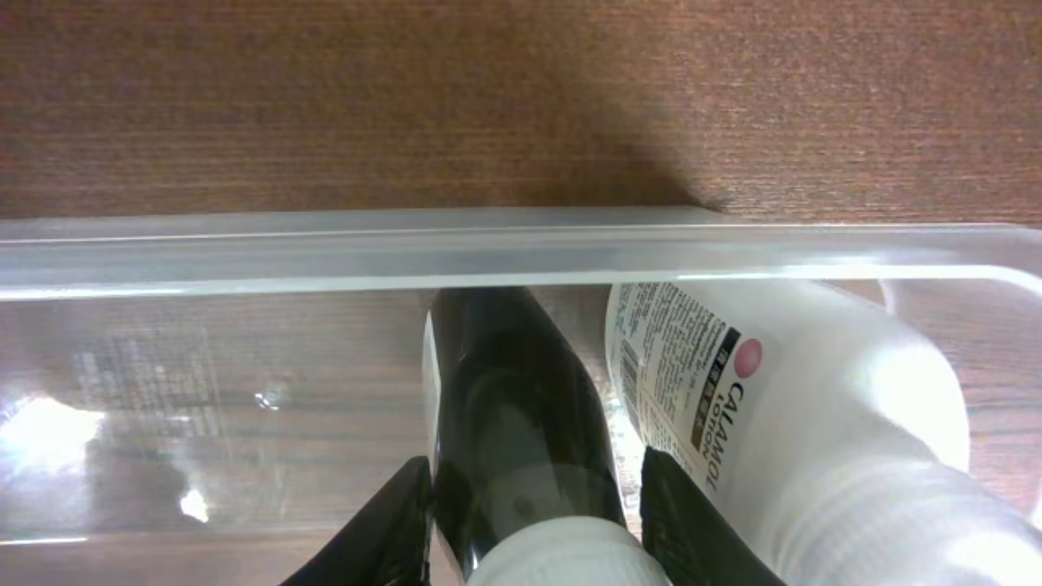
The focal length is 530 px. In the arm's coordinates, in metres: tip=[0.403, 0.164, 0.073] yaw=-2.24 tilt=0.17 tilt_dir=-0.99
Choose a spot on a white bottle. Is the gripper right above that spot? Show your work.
White bottle: pixel (793, 393)
Spot straight below the gripper: (504, 333)
Offset right in the image ≈ 0.039 m
Offset up in the image ≈ 0.025 m, ignoring height (the point only appears below the landing spot because of the viewpoint)
Image right, in the arm's axes = (cos(yaw), sin(yaw)) = (cos(-2.24), sin(-2.24)) = (-0.620, -0.784)
Image up, in the arm's axes = (-sin(yaw), cos(yaw)) = (0.784, -0.620)
Move = offset right · image right + offset up · image up = 0.039 · (-0.620, -0.784) + 0.025 · (0.784, -0.620) = (-0.005, -0.046) m
Goal = tip + move = (0.403, 0.164) + (-0.005, -0.046) = (0.398, 0.118) m
Distance to move = √((-0.005)² + (-0.046)²) = 0.046 m
Lined up (within 0.02 m)? 0.046 ≥ 0.02, so no
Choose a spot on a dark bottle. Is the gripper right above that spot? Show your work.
Dark bottle: pixel (523, 458)
Spot straight below the gripper: (504, 333)
Offset right in the image ≈ 0.001 m
Offset up in the image ≈ 0.010 m, ignoring height (the point only appears below the landing spot because of the viewpoint)
Image right, in the arm's axes = (cos(yaw), sin(yaw)) = (cos(-2.24), sin(-2.24)) = (-0.620, -0.784)
Image up, in the arm's axes = (-sin(yaw), cos(yaw)) = (0.784, -0.620)
Move = offset right · image right + offset up · image up = 0.001 · (-0.620, -0.784) + 0.010 · (0.784, -0.620) = (0.007, -0.007) m
Goal = tip + move = (0.403, 0.164) + (0.007, -0.007) = (0.410, 0.157) m
Distance to move = √(0.007² + (-0.007)²) = 0.010 m
Lined up (within 0.02 m)? 0.010 < 0.02, so yes
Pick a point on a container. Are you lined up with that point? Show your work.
Container: pixel (215, 406)
Spot straight below the gripper: (504, 333)
Offset right in the image ≈ -0.096 m
Offset up in the image ≈ -0.025 m
Image right, in the arm's axes = (cos(yaw), sin(yaw)) = (cos(-2.24), sin(-2.24)) = (-0.620, -0.784)
Image up, in the arm's axes = (-sin(yaw), cos(yaw)) = (0.784, -0.620)
Move = offset right · image right + offset up · image up = -0.096 · (-0.620, -0.784) + (-0.025) · (0.784, -0.620) = (0.040, 0.091) m
Goal = tip + move = (0.403, 0.164) + (0.040, 0.091) = (0.443, 0.255) m
Distance to move = √(0.040² + 0.091²) = 0.099 m
Lined up (within 0.02 m)? 0.099 ≥ 0.02, so no
